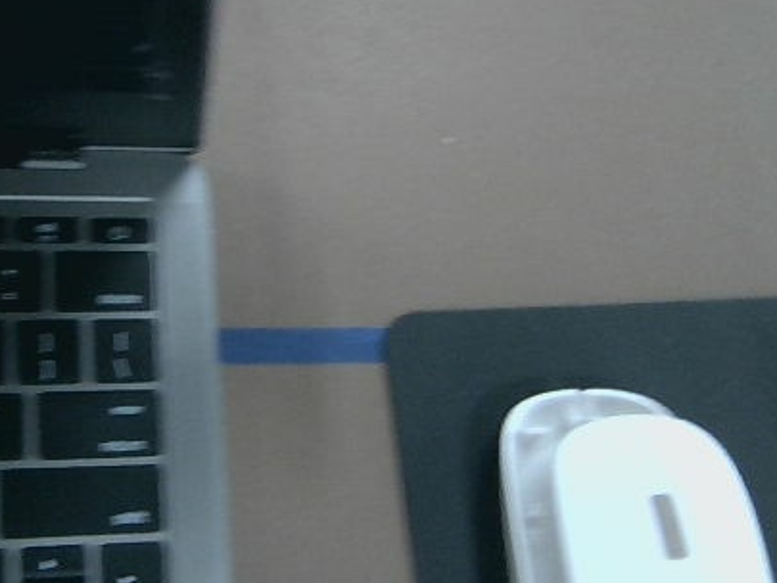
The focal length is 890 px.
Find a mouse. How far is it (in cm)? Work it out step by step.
Pixel: (639, 559)
Edges: (513, 555), (759, 526)
Size in pixels = √((759 - 513)² + (555 - 526)²) = 248 px
Actual size ≈ 7.0 cm
Distance from the camera = focal length · actual size / size in pixels = 890 · 7.0 / 248 = 25.1 cm
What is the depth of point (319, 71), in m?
0.26
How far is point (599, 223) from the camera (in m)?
0.26
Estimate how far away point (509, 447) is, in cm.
24.3
